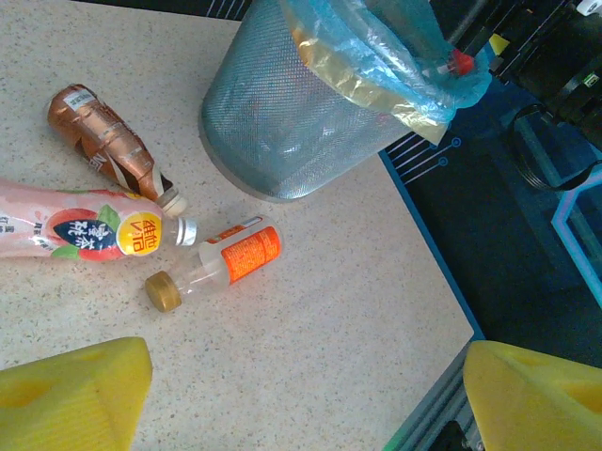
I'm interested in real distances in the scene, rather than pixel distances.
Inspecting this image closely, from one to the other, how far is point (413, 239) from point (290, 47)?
0.466 m

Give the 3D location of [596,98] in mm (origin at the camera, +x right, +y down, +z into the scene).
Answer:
(189, -81, 232)

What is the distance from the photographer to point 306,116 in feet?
1.241

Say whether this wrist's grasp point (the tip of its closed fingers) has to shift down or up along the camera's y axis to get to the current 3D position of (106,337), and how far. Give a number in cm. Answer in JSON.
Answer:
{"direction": "down", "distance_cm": 7.5}

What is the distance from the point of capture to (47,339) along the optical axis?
32.4cm

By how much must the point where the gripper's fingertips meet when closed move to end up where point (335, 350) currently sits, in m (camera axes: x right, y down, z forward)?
(0.045, 0.137, 0.404)

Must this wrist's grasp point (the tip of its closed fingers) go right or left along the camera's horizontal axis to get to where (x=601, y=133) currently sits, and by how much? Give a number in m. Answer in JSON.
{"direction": "right", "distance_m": 0.194}

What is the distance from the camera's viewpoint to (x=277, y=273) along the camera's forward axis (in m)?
0.492

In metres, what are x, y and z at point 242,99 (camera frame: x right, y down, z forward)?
(-0.066, -0.142, 0.412)

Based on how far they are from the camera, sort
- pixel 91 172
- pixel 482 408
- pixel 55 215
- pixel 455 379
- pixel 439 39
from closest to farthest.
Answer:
pixel 482 408, pixel 55 215, pixel 91 172, pixel 439 39, pixel 455 379

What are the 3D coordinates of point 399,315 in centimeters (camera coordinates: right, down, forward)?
(16.0, 14.7, 59.5)

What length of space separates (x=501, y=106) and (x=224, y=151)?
46.1 centimetres

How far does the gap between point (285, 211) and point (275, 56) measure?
0.774ft

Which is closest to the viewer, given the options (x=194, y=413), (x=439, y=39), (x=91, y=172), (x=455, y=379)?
(x=194, y=413)

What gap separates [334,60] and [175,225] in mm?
227

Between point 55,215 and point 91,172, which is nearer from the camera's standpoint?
point 55,215

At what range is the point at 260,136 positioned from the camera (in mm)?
422

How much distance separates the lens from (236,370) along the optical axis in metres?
0.410

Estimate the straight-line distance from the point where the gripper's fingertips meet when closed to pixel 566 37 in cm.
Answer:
27.2

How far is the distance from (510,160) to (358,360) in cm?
41.7

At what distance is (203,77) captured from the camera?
547 millimetres

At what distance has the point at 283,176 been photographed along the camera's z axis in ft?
1.543

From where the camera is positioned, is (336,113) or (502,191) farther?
(502,191)

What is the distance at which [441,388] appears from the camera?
1.937 feet

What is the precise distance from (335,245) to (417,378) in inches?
9.51

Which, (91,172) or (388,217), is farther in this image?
(388,217)

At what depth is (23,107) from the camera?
1.266ft
